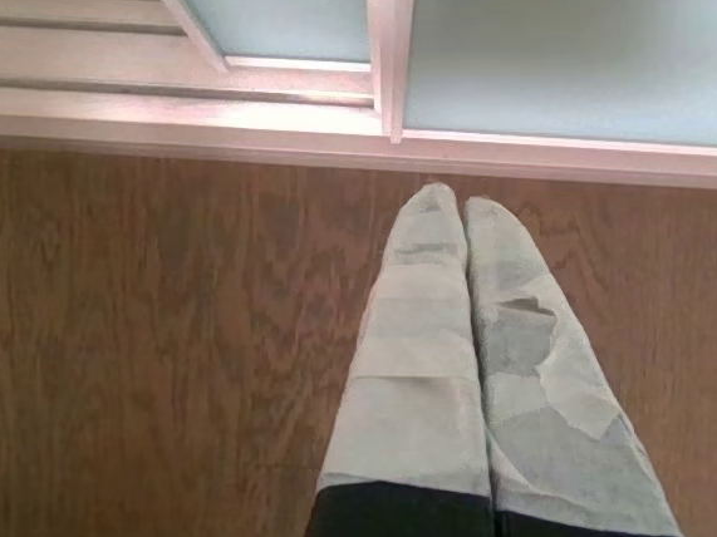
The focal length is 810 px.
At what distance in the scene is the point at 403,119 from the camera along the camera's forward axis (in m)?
0.471

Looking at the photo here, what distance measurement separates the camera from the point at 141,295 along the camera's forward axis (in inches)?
22.89

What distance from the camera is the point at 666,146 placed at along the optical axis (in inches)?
19.42

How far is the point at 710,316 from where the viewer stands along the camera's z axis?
0.573 metres

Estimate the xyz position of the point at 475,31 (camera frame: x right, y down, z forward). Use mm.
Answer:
(48, -97, 330)

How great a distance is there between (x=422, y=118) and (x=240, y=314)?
202 mm

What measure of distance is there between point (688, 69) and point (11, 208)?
0.459 meters

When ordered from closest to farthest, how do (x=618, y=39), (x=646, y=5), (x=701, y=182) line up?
1. (x=646, y=5)
2. (x=618, y=39)
3. (x=701, y=182)

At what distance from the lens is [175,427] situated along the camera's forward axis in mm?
579

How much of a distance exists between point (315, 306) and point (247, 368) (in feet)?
0.213

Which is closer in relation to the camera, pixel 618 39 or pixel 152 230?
pixel 618 39

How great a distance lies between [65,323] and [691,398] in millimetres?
450

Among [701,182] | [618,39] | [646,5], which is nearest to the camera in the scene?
[646,5]

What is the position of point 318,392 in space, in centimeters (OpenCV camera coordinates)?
(-2.9, 8.8, 57.6)

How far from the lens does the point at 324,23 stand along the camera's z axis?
41.6 cm

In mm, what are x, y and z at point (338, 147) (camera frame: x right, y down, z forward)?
(-14, -81, 545)

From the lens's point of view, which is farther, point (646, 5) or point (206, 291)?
point (206, 291)

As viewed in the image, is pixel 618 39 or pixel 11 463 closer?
pixel 618 39

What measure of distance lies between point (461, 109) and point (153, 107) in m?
0.200

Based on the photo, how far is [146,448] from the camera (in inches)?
22.79

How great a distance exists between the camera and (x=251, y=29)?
0.427 meters

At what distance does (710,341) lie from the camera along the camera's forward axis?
22.55 inches

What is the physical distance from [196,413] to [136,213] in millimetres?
149
